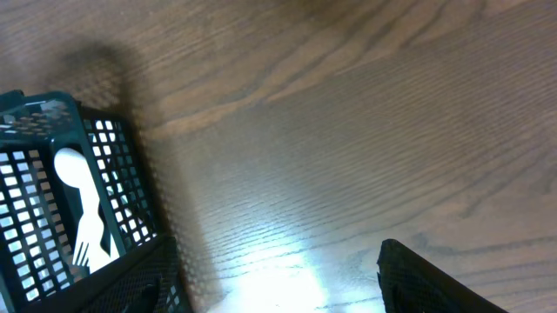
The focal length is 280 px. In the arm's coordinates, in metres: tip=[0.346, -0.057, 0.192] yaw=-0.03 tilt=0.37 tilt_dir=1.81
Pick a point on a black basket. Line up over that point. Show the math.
Black basket: at (47, 124)
Going straight down, the gripper lands at: (297, 175)
Offset right in the picture: about -0.248 m
Offset up in the picture: about 0.051 m
Picture right, in the arm's axes = (cos(yaw), sin(yaw)) = (cos(-0.03), sin(-0.03)) = (1.000, -0.030)
Picture up, in the arm's axes = (-sin(yaw), cos(yaw)) = (0.030, 1.000)
Move = offset right * picture right + offset up * picture up = -0.248 * (1.000, -0.030) + 0.051 * (0.030, 1.000) = (-0.246, 0.058) m
New position = tip + move = (0.346, -0.057) + (-0.246, 0.058) = (0.100, 0.001) m
Length of the move = sqrt((-0.246)^2 + 0.058^2) = 0.253 m
Lined up before the move (within 0.02 m)? 0.253 >= 0.02, so no
